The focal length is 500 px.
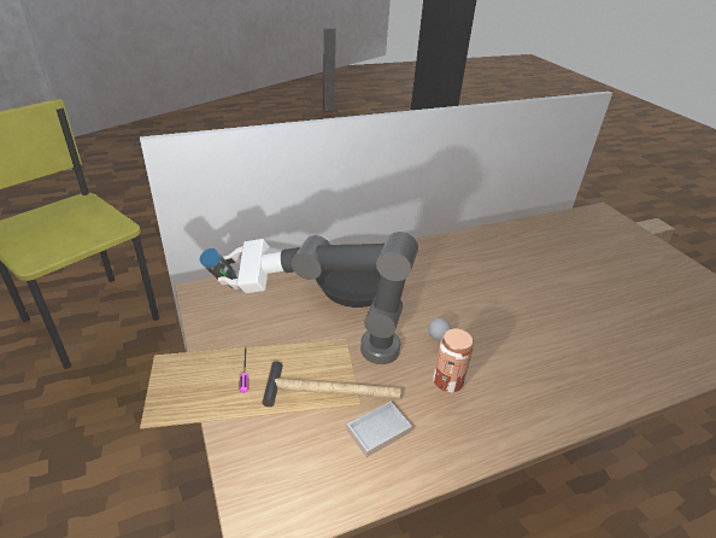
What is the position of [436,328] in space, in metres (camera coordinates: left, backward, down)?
(-0.198, -1.262, 0.150)

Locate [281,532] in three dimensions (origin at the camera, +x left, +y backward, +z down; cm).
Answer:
(13.5, -89.0, 46.5)

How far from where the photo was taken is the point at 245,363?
3.870 feet

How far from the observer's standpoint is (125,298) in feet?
7.456

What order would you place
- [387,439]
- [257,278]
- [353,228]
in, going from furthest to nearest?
[353,228]
[257,278]
[387,439]

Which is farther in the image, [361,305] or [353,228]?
[353,228]

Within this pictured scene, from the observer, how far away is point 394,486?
3.184 ft

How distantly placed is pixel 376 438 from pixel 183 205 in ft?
2.807

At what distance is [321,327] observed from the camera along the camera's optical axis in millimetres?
1311

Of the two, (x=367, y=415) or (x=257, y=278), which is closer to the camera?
(x=367, y=415)

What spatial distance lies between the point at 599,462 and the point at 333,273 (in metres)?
1.136

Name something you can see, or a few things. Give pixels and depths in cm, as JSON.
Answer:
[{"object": "bottle", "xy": [217, 264], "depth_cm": 120.2}, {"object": "jar", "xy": [453, 360], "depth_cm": 109.3}, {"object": "hammer", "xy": [321, 387], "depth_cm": 112.2}, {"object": "tray", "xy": [379, 428], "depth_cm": 107.0}]

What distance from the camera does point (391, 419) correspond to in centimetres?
109.1

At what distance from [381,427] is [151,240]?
2005 millimetres

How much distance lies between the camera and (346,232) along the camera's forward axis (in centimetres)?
172.9

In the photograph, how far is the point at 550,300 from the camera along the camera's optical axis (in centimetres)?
144.9

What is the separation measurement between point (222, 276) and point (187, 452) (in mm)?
779

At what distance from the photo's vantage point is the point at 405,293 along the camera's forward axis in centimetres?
144.0
